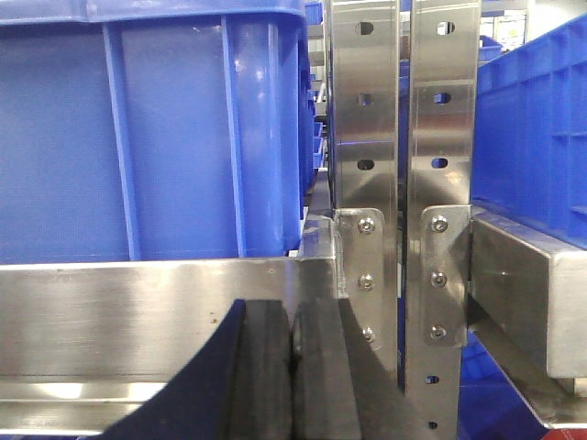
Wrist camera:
**Is the blue bin at pixel (138,128) less than 50 centimetres from the camera? Answer yes or no.**
yes

**Is the point at (389,154) less than 70 centimetres away from where the picture was taken? Answer yes or no.**
yes

**From this vantage point, how far off is the steel shelf at pixel (138,313)? A rough figure will do. Tell me briefly.**
27 centimetres from the camera.

